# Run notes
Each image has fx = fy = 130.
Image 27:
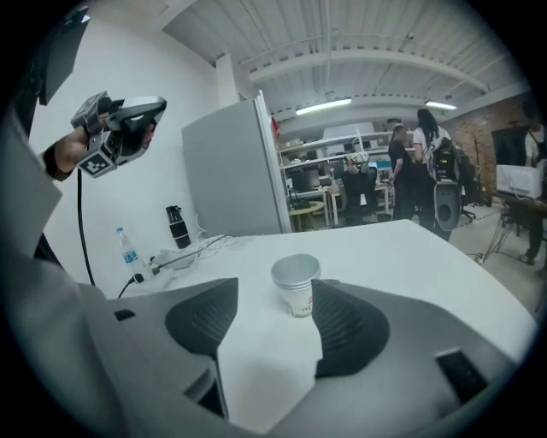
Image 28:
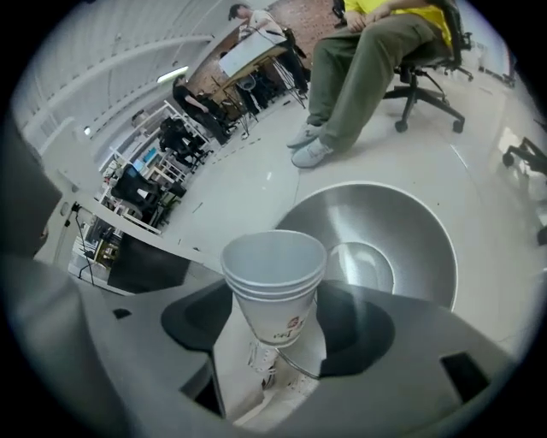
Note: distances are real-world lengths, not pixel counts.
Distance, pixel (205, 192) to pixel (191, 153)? 157.2 centimeters
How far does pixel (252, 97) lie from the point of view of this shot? 221.1 centimeters
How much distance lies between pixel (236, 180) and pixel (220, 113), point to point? 238.5 centimeters
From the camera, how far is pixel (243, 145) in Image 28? 152.2 centimeters
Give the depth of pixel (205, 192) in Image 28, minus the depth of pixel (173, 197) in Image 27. 64.5 centimeters
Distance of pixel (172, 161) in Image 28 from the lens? 268.9 centimeters
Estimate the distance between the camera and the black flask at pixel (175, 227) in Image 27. 66.8 centimeters
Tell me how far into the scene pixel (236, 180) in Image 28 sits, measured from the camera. 104.2 centimeters
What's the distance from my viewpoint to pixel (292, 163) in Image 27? 303.1 centimeters
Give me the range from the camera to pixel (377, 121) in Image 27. 260.6 centimeters
